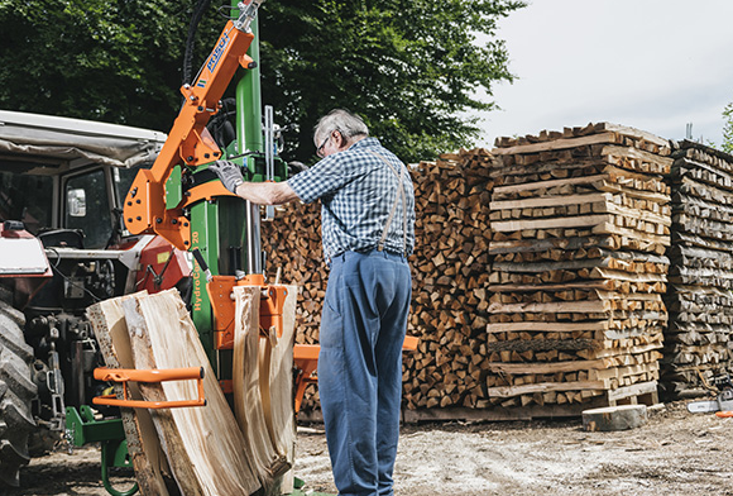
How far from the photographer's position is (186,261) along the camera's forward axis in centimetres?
504

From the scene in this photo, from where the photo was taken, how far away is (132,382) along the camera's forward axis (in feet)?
11.7

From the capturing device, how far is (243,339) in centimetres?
394

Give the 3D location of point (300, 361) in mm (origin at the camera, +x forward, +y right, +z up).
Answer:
(4397, -371, -632)

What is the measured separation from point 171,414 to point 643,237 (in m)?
5.20

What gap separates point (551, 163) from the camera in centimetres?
699

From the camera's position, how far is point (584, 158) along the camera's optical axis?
272 inches

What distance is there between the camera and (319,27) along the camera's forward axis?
43.7 feet

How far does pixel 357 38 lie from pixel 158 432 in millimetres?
11021

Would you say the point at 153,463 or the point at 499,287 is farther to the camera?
the point at 499,287

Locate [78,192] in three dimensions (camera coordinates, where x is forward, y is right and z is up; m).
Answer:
(5.84, -2.14, 0.41)

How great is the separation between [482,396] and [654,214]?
2.34 m

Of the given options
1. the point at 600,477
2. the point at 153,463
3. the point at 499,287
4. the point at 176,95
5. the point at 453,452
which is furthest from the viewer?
the point at 176,95

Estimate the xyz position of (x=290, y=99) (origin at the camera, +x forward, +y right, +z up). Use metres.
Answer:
(13.92, -1.34, 2.60)

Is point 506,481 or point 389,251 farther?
point 506,481

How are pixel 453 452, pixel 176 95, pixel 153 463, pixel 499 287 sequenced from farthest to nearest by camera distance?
1. pixel 176 95
2. pixel 499 287
3. pixel 453 452
4. pixel 153 463

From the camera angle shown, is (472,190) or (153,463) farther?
(472,190)

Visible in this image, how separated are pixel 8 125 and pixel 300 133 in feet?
31.4

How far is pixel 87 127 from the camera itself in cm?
530

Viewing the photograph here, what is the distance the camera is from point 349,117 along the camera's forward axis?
13.0 ft

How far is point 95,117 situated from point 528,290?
311 inches

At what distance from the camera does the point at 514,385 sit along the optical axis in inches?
276

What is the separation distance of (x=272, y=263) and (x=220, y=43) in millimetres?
5221
